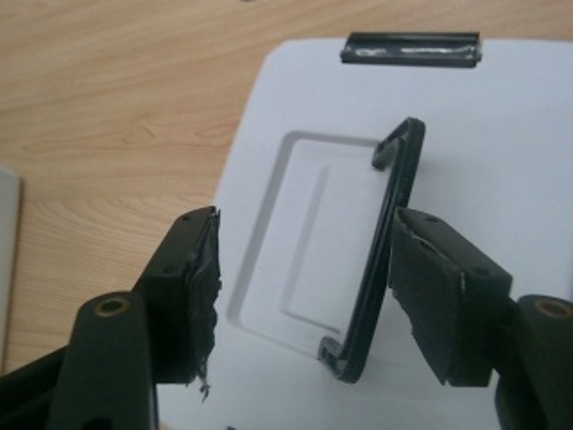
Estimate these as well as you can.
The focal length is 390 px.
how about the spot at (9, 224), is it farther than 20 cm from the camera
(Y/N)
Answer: Y.
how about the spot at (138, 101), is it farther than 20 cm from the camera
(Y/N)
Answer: Y.
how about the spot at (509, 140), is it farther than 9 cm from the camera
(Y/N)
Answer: Y.
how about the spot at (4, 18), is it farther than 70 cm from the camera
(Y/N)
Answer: N.
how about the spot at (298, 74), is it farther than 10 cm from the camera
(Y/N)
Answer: Y.
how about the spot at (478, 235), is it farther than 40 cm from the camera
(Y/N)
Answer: N.
